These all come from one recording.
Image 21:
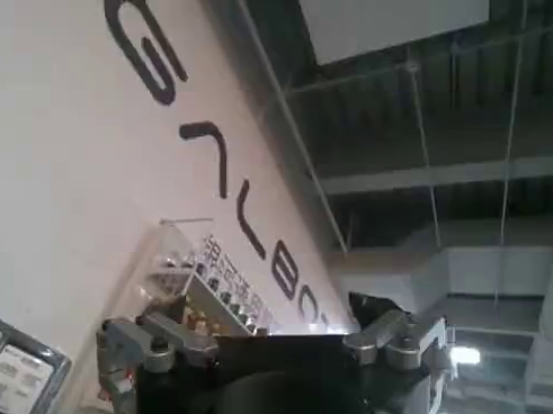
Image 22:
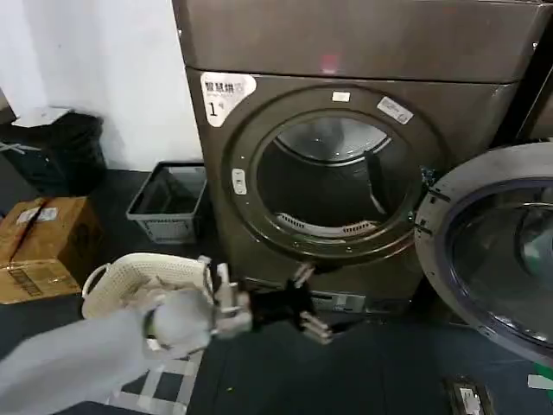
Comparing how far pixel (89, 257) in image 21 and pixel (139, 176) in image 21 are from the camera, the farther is pixel (139, 176) in image 21.
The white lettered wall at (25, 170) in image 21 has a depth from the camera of 1.52 m.
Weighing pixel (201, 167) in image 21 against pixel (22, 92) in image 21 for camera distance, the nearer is pixel (22, 92) in image 21.
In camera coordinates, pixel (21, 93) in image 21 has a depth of 1.53 m.
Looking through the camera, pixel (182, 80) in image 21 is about 2.57 m away.
